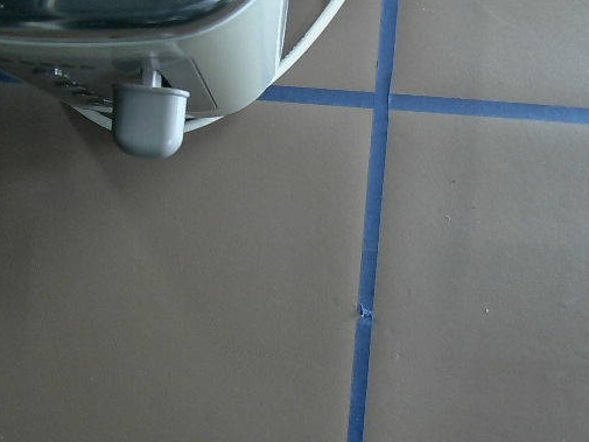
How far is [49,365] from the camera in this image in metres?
0.335

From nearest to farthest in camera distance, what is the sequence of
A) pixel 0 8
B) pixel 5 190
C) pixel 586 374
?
1. pixel 0 8
2. pixel 5 190
3. pixel 586 374

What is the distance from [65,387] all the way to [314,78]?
250 mm

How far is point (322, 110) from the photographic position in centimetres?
34.1

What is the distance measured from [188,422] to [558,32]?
337 millimetres

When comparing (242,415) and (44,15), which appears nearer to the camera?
(44,15)

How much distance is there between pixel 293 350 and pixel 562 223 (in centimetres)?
18.8

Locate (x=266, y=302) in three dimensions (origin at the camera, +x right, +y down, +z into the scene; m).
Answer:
(-0.018, 0.052, 0.342)

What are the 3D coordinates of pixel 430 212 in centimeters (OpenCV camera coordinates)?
(8.5, -0.5, 34.6)

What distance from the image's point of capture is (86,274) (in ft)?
1.100

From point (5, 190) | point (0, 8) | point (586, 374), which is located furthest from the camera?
point (586, 374)

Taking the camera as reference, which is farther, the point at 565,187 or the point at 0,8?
the point at 565,187

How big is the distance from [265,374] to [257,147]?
5.67 inches

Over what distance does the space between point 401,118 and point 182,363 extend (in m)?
0.207

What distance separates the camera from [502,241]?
13.73 inches

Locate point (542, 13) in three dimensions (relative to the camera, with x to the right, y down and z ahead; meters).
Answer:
(0.154, -0.129, 0.346)

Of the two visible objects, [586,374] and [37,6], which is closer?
[37,6]

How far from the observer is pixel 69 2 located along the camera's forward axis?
0.156 metres

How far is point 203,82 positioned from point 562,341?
278 millimetres

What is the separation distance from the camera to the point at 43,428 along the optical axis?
336 mm

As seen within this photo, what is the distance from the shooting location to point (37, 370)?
1.099 ft

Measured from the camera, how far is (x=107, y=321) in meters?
0.337

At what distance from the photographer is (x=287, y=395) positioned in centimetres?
34.4
